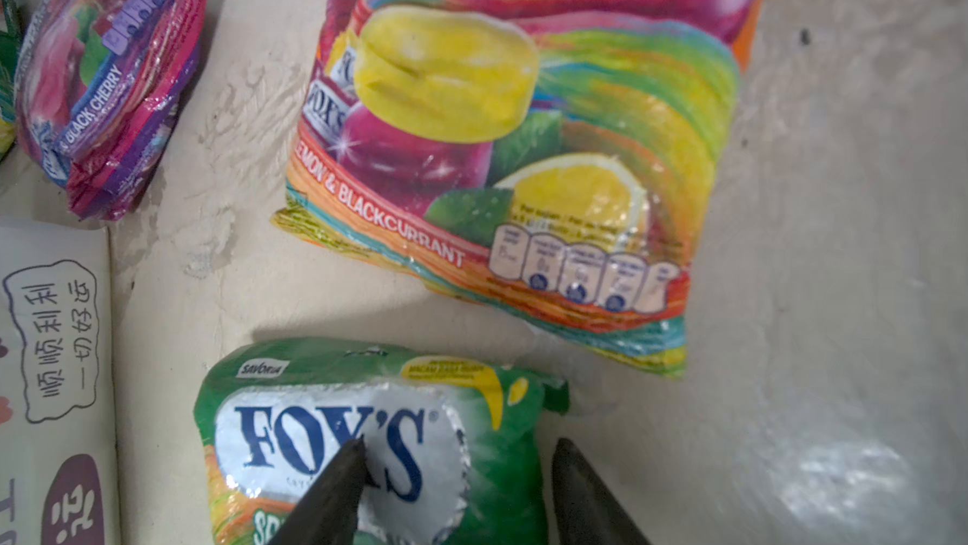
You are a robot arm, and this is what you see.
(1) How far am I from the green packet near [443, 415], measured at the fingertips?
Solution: Roughly 1.8 centimeters.
